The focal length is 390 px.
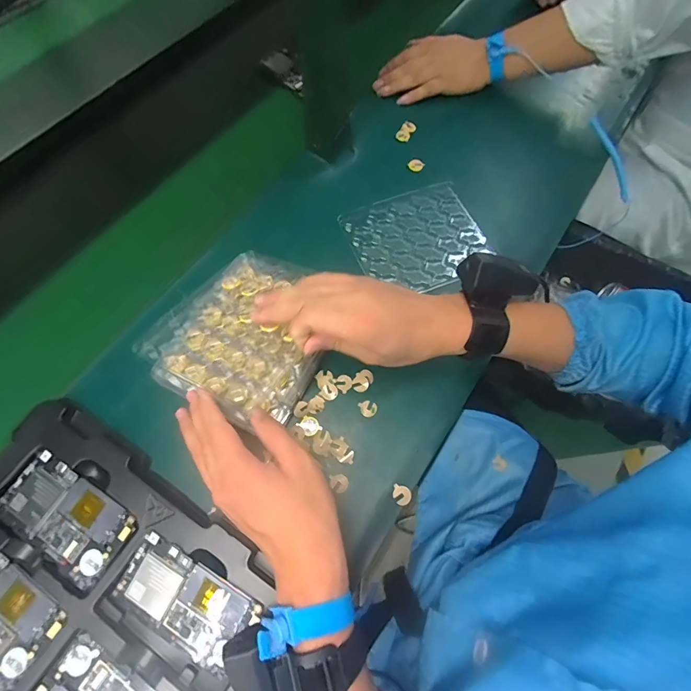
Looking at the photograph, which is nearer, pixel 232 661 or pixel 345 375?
pixel 232 661

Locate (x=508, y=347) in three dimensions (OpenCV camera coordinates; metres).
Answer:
(0.156, 0.002, 0.375)

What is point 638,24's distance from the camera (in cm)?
51.8

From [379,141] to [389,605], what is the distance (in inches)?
24.40

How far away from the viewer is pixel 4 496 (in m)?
0.362

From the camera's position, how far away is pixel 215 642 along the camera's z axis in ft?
1.076

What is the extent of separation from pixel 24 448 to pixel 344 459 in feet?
1.008

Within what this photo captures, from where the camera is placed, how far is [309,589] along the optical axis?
0.282 meters

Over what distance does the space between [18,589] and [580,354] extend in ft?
1.762

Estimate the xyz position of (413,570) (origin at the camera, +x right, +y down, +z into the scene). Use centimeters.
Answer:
(8.5, 28.0, 48.7)

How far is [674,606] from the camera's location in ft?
0.634

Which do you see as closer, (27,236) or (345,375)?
(345,375)

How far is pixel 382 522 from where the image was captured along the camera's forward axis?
381mm

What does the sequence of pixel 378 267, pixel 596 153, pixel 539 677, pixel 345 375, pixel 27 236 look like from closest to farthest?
pixel 539 677
pixel 345 375
pixel 378 267
pixel 596 153
pixel 27 236

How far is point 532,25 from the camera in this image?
559 mm

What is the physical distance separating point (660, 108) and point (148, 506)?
3.284 feet

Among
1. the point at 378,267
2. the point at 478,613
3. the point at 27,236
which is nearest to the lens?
the point at 478,613

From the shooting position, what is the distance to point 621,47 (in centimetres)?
52.6

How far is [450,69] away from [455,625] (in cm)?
70.5

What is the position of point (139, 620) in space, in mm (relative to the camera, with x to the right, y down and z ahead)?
(-175, 234, 334)

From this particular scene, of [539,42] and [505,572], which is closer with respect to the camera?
[505,572]

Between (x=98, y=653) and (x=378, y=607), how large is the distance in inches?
11.95

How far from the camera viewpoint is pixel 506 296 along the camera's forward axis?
13.88 inches
